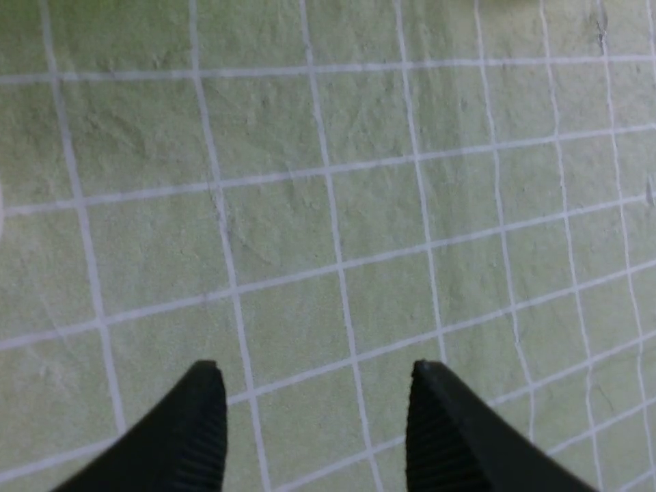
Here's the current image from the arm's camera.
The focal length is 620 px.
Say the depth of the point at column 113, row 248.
20.3 centimeters
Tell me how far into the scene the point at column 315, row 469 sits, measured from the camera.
24.5 centimeters
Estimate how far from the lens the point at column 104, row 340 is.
20.2 centimeters
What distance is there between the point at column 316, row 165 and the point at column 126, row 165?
7.5 centimeters
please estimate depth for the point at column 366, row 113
26.0 centimeters
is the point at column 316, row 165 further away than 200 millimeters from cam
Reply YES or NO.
YES
